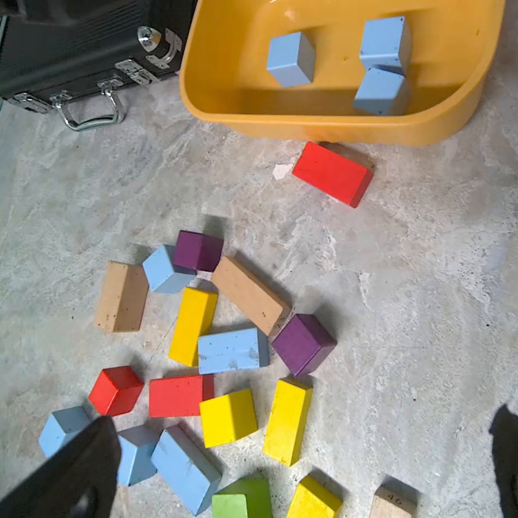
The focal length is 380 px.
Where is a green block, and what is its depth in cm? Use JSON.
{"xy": [244, 501], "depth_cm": 25.8}
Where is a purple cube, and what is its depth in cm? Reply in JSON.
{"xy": [303, 343], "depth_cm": 26.0}
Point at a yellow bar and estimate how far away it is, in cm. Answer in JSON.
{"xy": [199, 302], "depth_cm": 32.7}
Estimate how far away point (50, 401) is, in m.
0.399
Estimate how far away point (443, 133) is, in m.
0.255
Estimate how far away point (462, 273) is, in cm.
25.3
